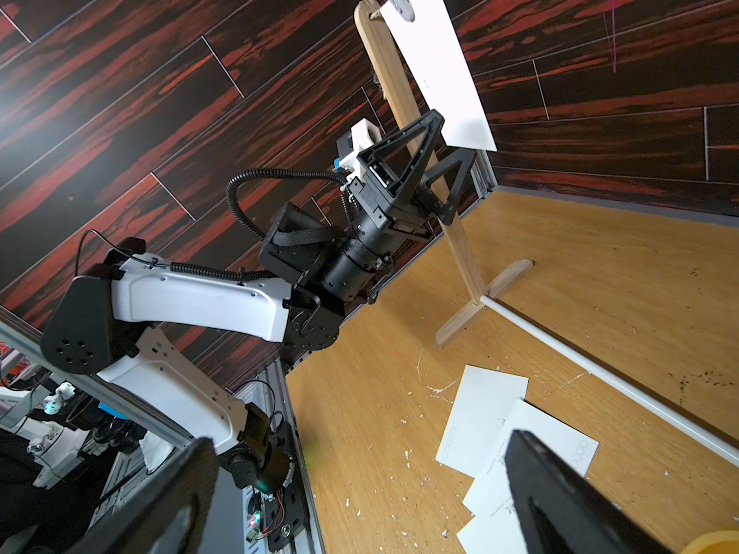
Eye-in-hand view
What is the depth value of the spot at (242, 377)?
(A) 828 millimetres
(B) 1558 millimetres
(A) 828 millimetres
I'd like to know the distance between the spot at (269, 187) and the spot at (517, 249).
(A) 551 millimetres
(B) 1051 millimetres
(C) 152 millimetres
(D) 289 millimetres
(A) 551 millimetres
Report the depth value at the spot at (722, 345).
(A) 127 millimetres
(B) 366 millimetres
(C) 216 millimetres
(B) 366 millimetres
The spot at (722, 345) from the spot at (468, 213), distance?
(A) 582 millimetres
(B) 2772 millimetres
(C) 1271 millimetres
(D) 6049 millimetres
(A) 582 millimetres
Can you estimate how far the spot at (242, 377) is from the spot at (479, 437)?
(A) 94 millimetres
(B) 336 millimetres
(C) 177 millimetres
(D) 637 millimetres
(D) 637 millimetres
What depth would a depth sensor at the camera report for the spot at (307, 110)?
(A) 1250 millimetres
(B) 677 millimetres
(B) 677 millimetres
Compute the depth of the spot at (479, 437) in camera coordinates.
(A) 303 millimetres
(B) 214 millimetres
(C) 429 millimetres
(C) 429 millimetres
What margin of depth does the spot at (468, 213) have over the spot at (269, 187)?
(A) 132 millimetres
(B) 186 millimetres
(B) 186 millimetres
